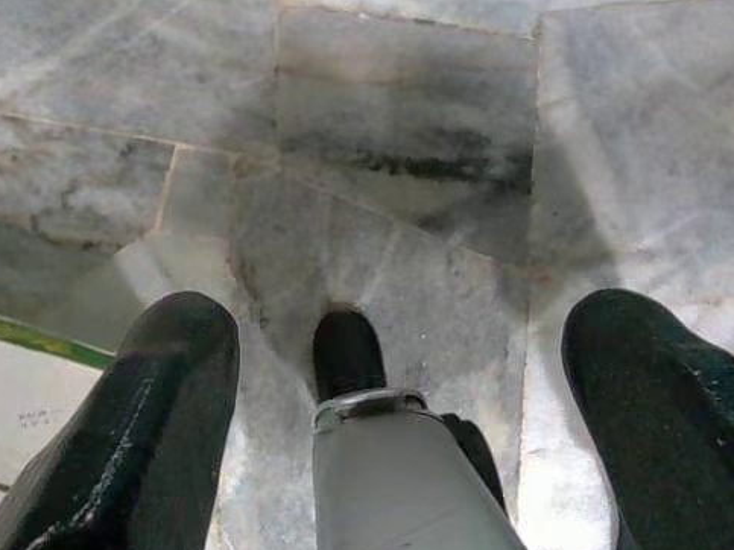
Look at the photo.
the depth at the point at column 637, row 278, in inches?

I'd estimate 25.3in.

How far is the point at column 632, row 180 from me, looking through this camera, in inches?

It's 25.4in away.

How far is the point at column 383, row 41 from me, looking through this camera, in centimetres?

64.2cm or so.

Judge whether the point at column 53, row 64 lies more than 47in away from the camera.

No.

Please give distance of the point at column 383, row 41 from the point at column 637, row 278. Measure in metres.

0.361m or so.

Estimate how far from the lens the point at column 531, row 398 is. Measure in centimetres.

Maybe 63.8cm.

